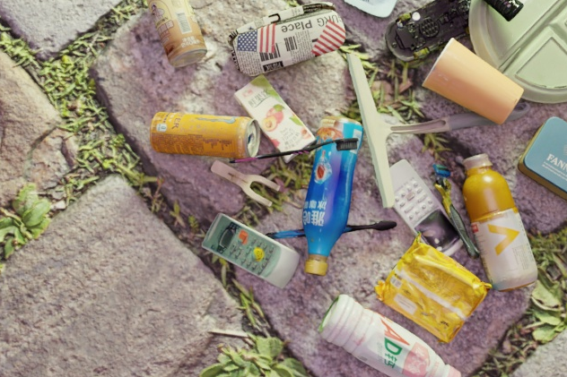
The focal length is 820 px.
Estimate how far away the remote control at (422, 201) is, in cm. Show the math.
Opposite edges: (390, 166), (456, 251)
True span parallel to the image plane: about 15.2 cm
Span in pixels = sqrt((456 - 390)^2 + (251 - 166)^2) = 108 px
Distance = focal length * true span / span in pixels = 820 * 15.2 / 108 = 115.4 cm
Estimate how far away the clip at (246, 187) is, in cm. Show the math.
Opposite edges: (211, 171), (272, 202)
True span parallel to the image plane: about 9.7 cm
Span in pixels = sqrt((272 - 211)^2 + (202 - 171)^2) = 68 px
Distance = focal length * true span / span in pixels = 820 * 9.7 / 68 = 117.0 cm
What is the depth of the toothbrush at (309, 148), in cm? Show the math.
Opposite edges: (230, 160), (359, 145)
True span parallel to the image plane: about 17.8 cm
Span in pixels = sqrt((359 - 230)^2 + (160 - 145)^2) = 130 px
Distance = focal length * true span / span in pixels = 820 * 17.8 / 130 = 112.3 cm
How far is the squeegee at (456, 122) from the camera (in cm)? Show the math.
Opposite edges: (347, 54), (491, 123)
True span parallel to the image plane: about 22.7 cm
Span in pixels = sqrt((491 - 347)^2 + (123 - 54)^2) = 160 px
Distance = focal length * true span / span in pixels = 820 * 22.7 / 160 = 116.3 cm
